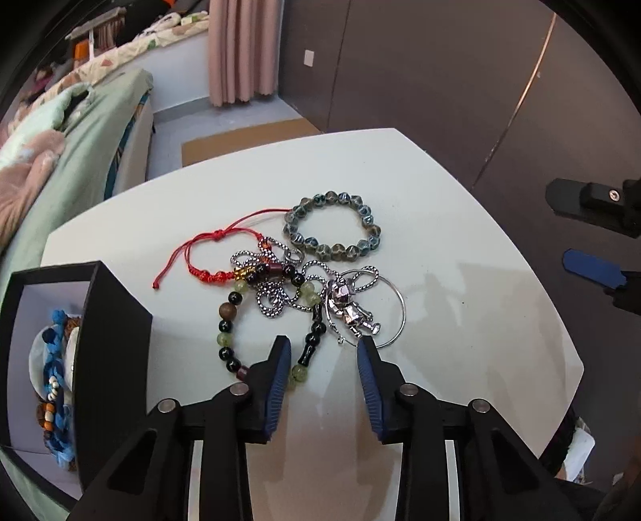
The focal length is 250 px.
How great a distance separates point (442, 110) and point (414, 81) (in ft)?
0.441

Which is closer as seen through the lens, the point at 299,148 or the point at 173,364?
the point at 173,364

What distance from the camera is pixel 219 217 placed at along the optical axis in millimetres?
165

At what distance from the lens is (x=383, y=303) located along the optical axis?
0.147 metres

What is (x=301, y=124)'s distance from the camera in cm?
109.9

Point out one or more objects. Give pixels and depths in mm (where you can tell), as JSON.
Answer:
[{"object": "blue braided bracelet", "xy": [55, 384]}, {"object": "open black box", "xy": [100, 341]}, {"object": "silver chain", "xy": [277, 296]}, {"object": "red cord bracelet", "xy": [208, 256]}, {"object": "grey-blue bead bracelet", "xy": [332, 230]}, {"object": "white table", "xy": [460, 240], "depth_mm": 181}]

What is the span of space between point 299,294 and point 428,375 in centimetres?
8.9

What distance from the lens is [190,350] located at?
11.8 cm

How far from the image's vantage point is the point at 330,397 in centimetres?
11.6

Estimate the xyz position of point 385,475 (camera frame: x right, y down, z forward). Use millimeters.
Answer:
(33, 102, 95)

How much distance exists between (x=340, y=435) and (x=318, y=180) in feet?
0.603

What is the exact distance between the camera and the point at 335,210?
0.180 metres

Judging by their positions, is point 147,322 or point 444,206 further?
point 444,206

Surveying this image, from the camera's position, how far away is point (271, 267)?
14.4 cm

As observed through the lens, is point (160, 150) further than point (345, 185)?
Yes

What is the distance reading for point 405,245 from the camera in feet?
0.561

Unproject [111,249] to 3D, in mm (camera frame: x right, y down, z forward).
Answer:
(-165, -23, 139)

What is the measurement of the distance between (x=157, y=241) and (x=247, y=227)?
0.070 meters
